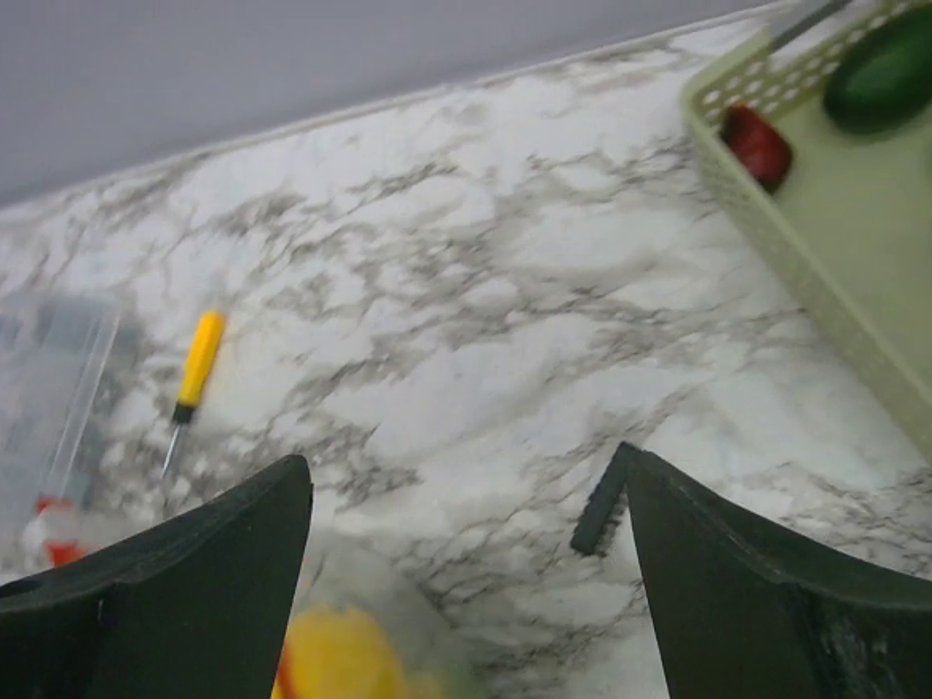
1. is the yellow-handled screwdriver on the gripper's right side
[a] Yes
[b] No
b
